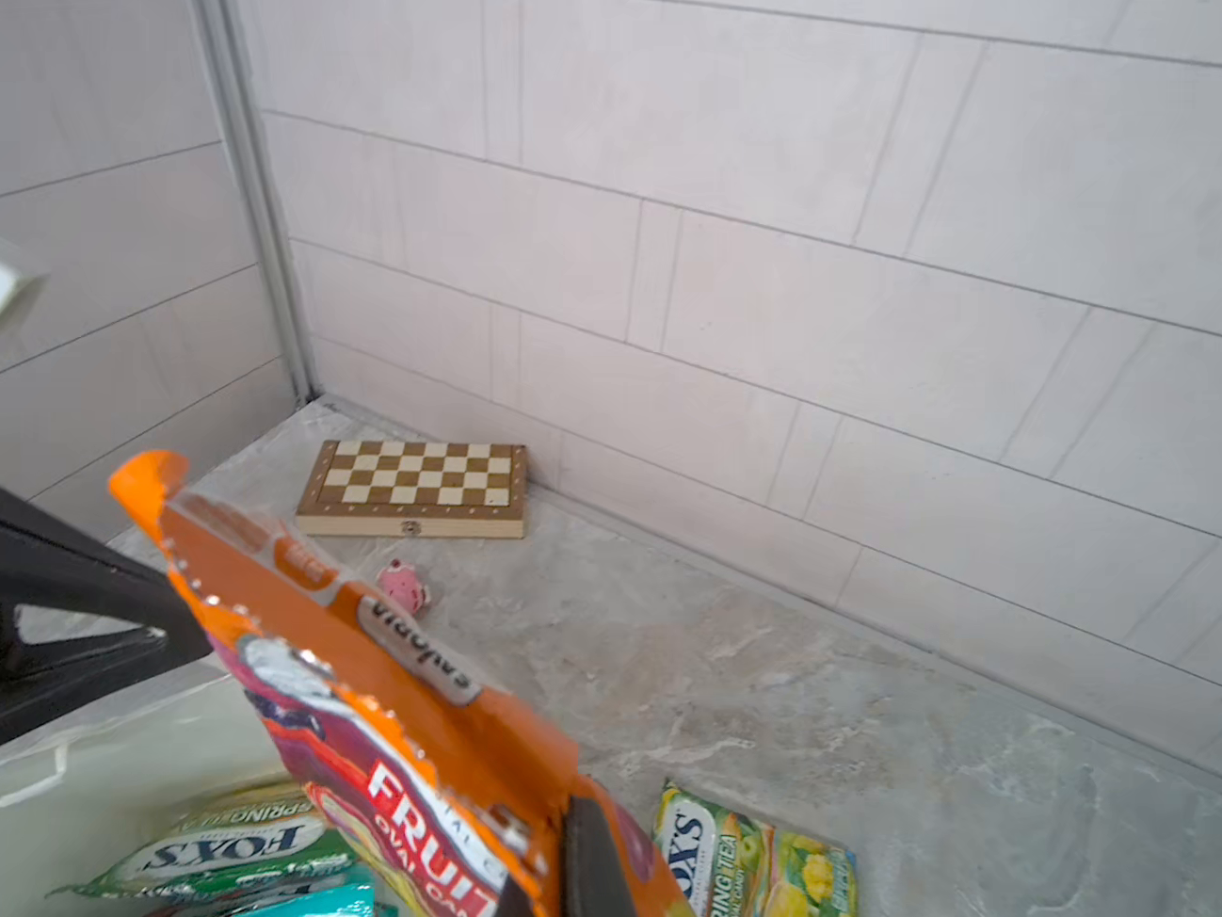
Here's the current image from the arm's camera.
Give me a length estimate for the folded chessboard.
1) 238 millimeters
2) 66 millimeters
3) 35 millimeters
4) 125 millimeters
1

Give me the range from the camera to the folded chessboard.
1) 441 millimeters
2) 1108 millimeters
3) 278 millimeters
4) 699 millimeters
4

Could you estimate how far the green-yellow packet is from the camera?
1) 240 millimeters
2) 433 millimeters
2

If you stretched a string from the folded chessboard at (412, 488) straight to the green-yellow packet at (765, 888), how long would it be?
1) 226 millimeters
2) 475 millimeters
2

